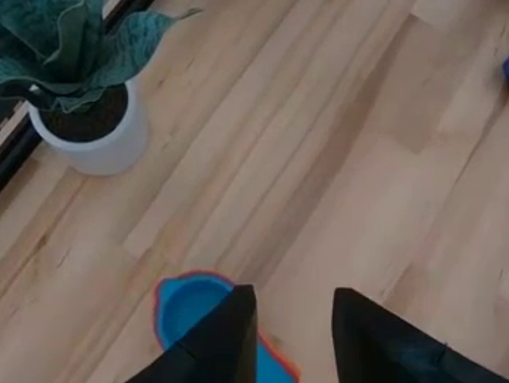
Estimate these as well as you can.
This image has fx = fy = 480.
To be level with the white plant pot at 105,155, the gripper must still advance 34 centimetres.
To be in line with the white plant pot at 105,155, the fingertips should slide 15 centimetres to the left.
